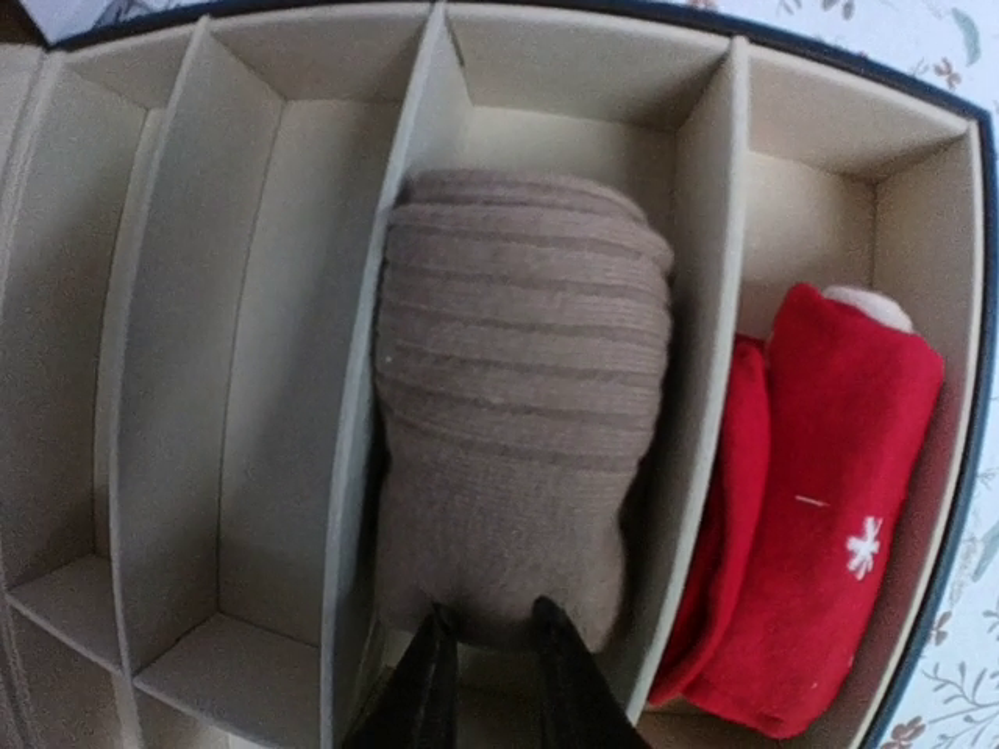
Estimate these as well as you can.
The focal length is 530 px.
The distance from the fingertips to the brown knit at (522, 342) is 57 mm.
